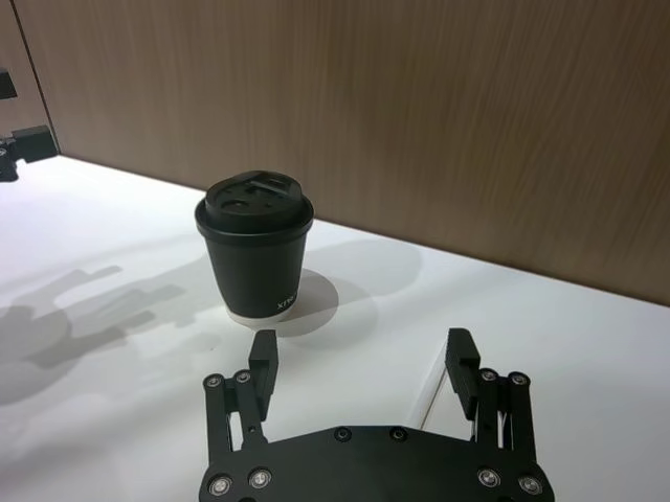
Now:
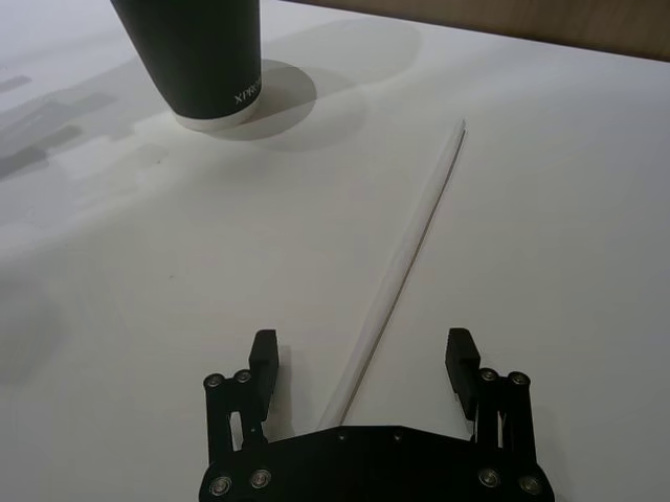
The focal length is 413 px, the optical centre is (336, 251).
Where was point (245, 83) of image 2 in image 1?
[286, 294]
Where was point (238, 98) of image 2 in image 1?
[279, 305]
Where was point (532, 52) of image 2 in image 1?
[509, 278]
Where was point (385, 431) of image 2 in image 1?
on the gripper
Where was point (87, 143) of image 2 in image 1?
[158, 327]
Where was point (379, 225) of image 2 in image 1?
[383, 421]
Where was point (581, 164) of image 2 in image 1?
[550, 378]
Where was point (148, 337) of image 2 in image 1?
out of view
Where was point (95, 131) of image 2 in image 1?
[165, 317]
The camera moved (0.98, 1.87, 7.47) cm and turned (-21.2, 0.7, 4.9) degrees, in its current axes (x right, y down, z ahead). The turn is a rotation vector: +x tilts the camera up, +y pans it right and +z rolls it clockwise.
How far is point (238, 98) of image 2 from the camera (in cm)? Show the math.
Same point in image 1: (279, 305)
Lens distortion: small
With the camera's turn undone = (279, 305) rotated by (21.2, -0.7, -4.9) degrees = (271, 155)
Disparity in y = 155 - 98 = 57 px
Pixels from centre = 155 - 251 = -96 px
Depth = (focal length * move down - pixels from centre * move ahead) / disparity = (413 * 1.87 - (-96) * 7.47) / 57 = (772.31 - (-717.12)) / 57 = 1489.43 / 57 = 26.1 cm
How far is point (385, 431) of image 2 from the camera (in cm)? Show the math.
Same point in image 1: it moves with the camera, so can't triangulate
Depth by eye ~ 11.3 cm
